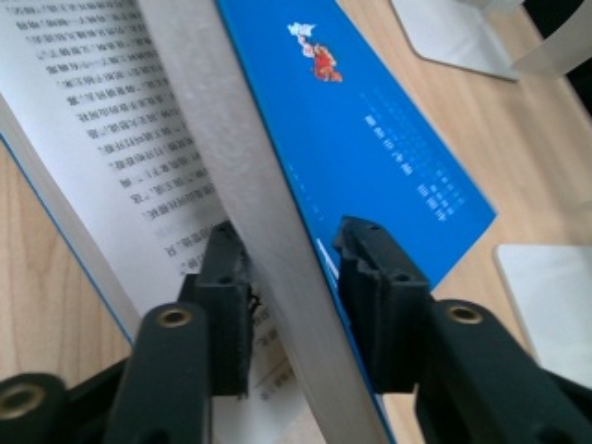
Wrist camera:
the spot at (x=322, y=30) or the spot at (x=56, y=300) in front: The spot at (x=56, y=300).
more distant: the spot at (x=89, y=422) or the spot at (x=555, y=165): The spot at (x=555, y=165).
the spot at (x=450, y=254) depth (from camera): 0.169 m.
